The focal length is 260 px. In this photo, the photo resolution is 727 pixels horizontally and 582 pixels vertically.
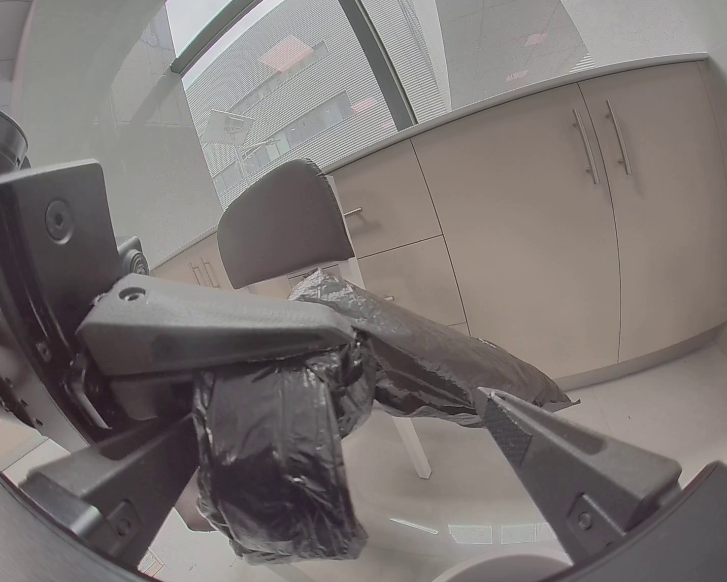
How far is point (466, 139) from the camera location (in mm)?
461

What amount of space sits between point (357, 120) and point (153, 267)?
112.7 cm

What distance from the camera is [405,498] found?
0.574 metres

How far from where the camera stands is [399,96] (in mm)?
811

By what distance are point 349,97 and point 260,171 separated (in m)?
0.576

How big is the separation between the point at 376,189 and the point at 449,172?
0.536ft

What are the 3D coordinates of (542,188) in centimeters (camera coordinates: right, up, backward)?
(36.6, 19.7, -45.1)

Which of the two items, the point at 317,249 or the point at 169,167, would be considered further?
the point at 169,167

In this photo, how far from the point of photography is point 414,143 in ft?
1.630

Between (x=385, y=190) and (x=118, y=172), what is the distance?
131.6cm

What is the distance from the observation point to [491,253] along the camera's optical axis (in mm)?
541

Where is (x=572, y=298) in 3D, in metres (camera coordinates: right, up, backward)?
(0.476, -0.028, -0.513)

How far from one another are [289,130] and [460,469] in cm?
138.6

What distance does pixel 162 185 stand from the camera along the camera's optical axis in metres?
1.081

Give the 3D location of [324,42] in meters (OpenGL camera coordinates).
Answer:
(-0.147, 1.025, -0.804)

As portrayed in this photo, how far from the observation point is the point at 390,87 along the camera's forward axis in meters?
0.805

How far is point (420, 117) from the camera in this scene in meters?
0.869

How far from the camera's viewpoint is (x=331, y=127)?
0.959m

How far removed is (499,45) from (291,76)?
879 millimetres

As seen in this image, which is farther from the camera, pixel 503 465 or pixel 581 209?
pixel 503 465

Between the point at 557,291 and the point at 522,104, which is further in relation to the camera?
the point at 557,291

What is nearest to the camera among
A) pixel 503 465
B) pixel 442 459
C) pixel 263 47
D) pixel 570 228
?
pixel 570 228

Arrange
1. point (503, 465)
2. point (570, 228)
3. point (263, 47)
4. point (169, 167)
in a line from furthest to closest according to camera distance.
point (169, 167)
point (263, 47)
point (503, 465)
point (570, 228)
